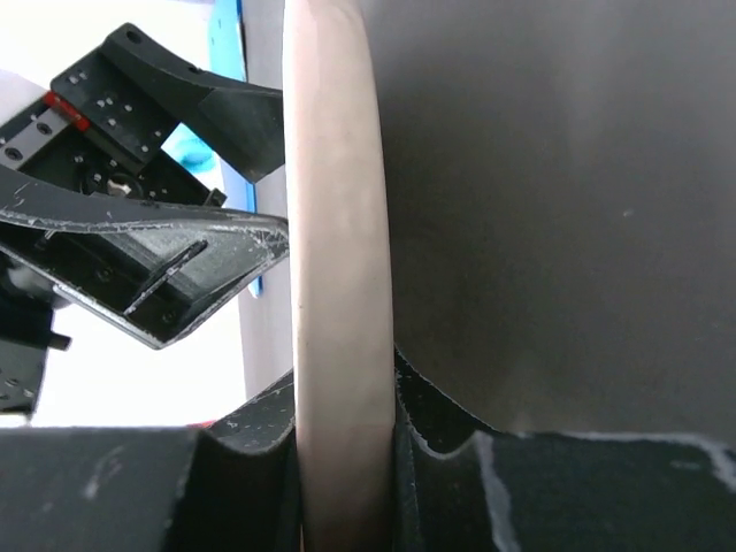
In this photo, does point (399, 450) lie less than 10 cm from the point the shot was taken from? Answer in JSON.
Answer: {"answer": true}
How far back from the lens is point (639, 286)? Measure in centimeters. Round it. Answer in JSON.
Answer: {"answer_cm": 9}
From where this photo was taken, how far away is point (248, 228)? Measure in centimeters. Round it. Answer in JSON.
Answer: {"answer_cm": 16}
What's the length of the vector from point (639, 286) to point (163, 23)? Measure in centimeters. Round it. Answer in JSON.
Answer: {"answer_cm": 73}
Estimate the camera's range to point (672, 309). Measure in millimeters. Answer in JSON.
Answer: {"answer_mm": 85}
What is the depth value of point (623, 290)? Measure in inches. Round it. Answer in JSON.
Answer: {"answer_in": 4}
